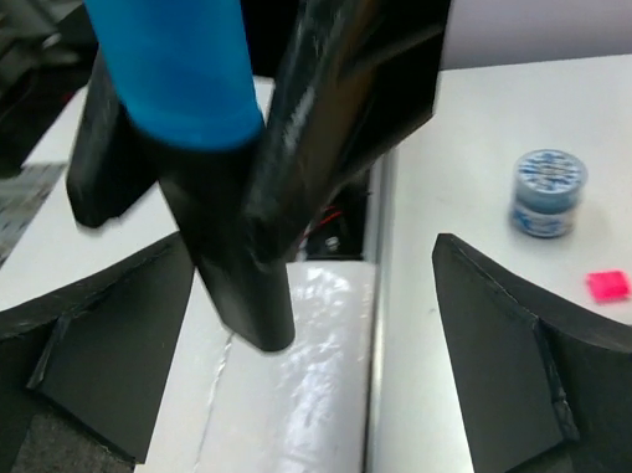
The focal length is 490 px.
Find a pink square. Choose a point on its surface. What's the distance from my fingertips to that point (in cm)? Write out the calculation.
Where the fingertips would meet: pixel (311, 243), depth ≈ 14.9 cm
Pink square: pixel (609, 286), depth ≈ 45.3 cm
Forward = object depth - fingertip depth = 45.3 - 14.9 = 30.4 cm
Right of the fingertips ≈ 26.6 cm
Down from the fingertips ≈ 8.0 cm
Total distance = √(forward² + right² + down²) = √(30.4² + 26.6² + 8.0²) = 41.2 cm
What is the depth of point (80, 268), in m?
0.614
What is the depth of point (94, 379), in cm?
8.8
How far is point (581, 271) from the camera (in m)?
0.476
